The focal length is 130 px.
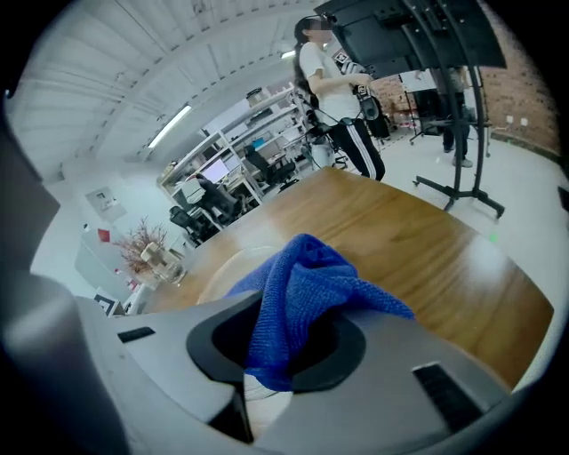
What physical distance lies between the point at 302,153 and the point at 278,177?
2.536ft

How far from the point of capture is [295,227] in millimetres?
267

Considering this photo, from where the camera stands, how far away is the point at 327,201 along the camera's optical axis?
274 millimetres

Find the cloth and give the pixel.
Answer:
[307, 284]

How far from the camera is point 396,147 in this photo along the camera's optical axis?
1671mm

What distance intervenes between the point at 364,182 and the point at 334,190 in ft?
0.225

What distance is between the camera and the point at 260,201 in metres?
2.268

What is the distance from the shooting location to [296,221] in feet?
0.920

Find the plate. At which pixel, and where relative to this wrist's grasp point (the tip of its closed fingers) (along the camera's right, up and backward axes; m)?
(226, 271), offset (-0.109, -0.040, -0.153)

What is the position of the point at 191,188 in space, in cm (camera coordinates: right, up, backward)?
(-121.1, 50.3, -157.3)

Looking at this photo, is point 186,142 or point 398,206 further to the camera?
point 186,142

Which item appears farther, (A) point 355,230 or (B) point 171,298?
(B) point 171,298

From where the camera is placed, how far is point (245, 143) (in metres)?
3.045

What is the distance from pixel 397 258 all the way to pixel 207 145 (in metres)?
3.690

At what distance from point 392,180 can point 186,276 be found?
198.9cm

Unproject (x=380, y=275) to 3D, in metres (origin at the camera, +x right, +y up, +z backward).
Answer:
(0.104, -0.053, -0.121)

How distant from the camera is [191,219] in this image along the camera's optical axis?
2342 mm

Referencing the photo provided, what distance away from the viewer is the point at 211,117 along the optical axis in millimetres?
2773
